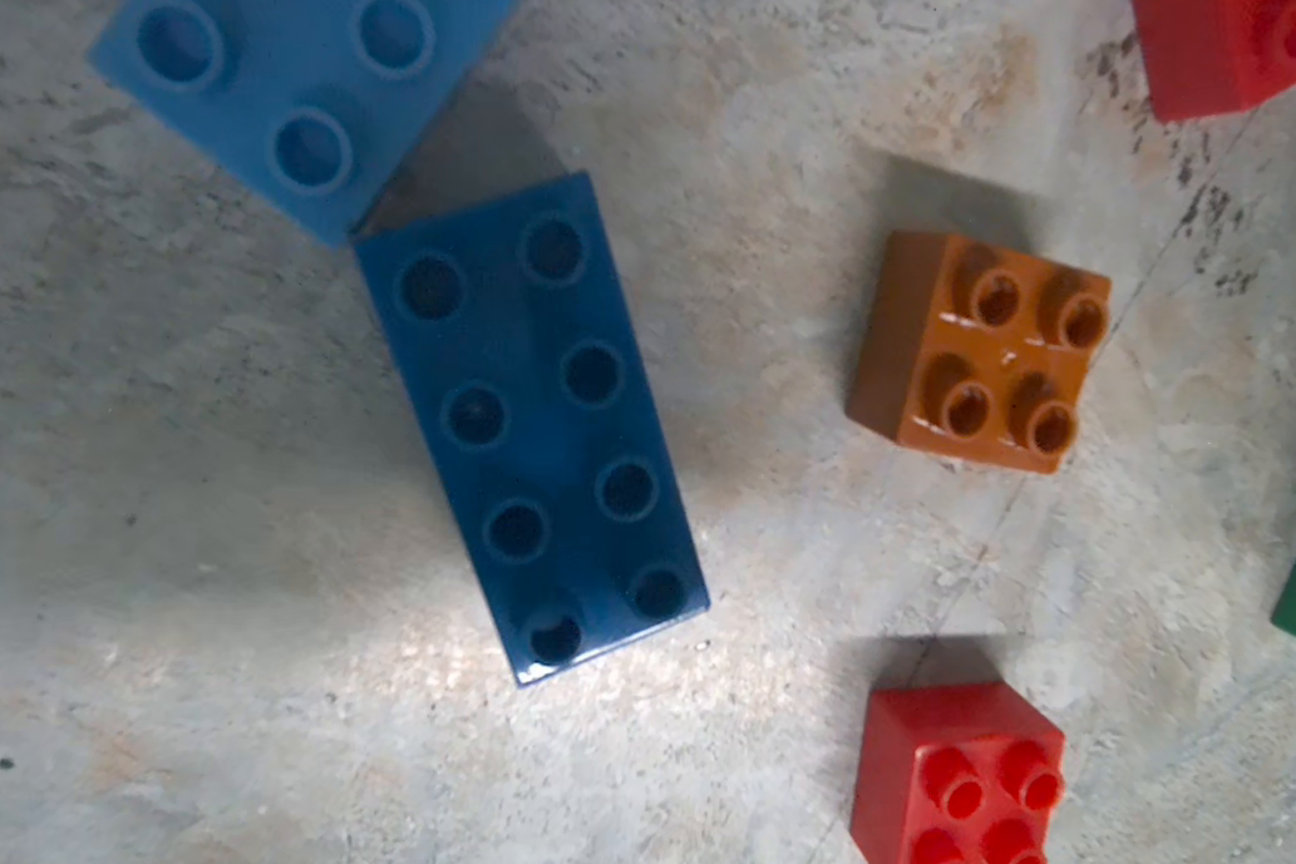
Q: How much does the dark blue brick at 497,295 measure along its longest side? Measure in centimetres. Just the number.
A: 6
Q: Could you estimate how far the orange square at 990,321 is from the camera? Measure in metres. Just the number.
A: 0.13
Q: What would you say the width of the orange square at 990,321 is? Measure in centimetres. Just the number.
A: 4
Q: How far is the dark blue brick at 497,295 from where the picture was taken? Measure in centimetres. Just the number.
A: 11
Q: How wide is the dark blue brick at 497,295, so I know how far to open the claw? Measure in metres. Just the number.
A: 0.03
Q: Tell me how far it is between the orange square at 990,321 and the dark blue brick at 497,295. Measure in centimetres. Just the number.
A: 7
